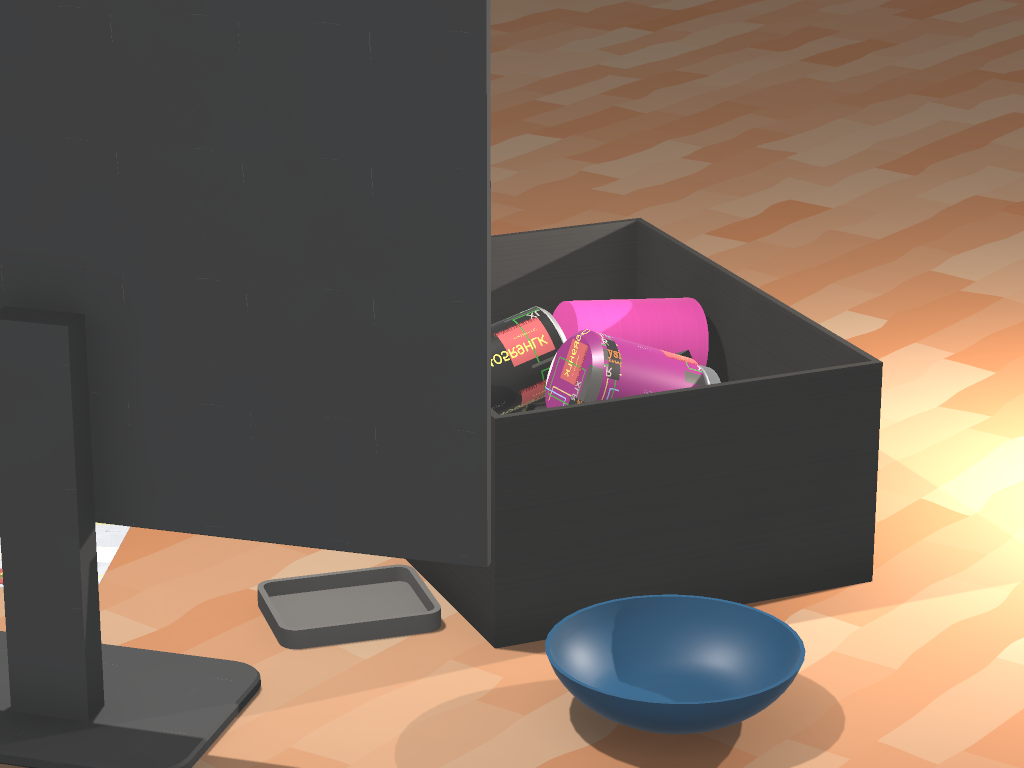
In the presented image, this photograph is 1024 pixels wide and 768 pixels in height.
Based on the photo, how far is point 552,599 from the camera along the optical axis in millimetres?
1986

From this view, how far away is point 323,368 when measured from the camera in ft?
5.74

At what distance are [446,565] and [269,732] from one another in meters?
0.24

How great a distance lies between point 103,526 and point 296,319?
50.3 cm

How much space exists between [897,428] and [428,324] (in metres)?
0.78

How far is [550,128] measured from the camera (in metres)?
3.34

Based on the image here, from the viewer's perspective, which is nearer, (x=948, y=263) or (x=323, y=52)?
(x=323, y=52)

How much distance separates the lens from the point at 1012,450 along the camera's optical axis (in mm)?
2346

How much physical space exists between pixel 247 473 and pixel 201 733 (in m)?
0.18

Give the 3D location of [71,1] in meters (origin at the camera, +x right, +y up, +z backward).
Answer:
(-0.265, 0.230, -1.716)

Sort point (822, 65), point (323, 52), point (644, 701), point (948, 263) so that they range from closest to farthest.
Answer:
1. point (323, 52)
2. point (644, 701)
3. point (948, 263)
4. point (822, 65)

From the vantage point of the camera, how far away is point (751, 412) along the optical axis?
200.3 centimetres

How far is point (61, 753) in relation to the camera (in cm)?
180.6

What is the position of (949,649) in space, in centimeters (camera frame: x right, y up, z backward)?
(30.4, -18.4, -198.0)

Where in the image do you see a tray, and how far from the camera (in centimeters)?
(348,606), 203.9 centimeters

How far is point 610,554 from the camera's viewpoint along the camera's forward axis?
199.3 centimetres

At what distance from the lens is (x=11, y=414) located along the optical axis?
5.874 ft

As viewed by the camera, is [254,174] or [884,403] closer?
[254,174]
